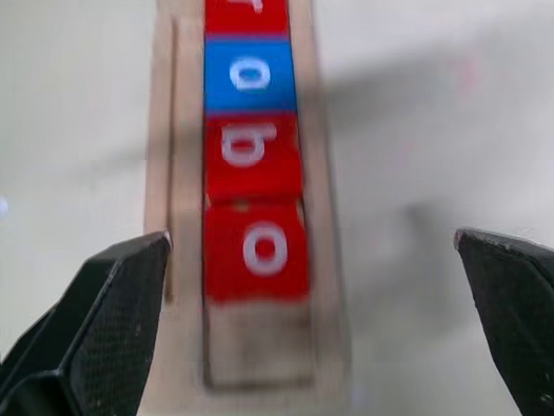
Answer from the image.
Say the depth of the surface at 129,202. Answer in m. Just the number.
0.135
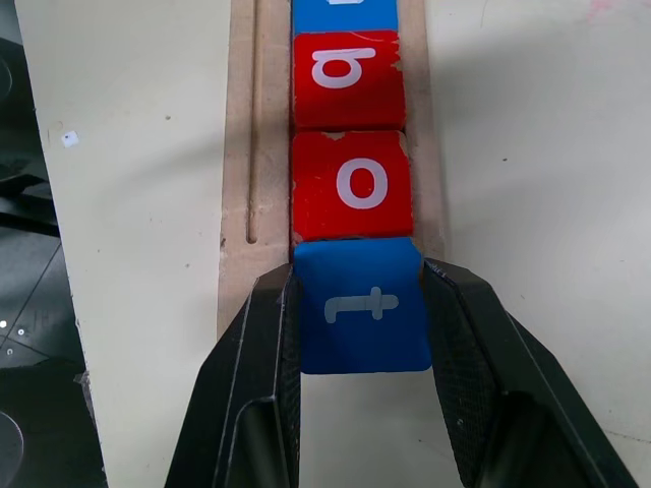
Say the depth of the surface at 362,315. Answer in m. Just the number.
0.093
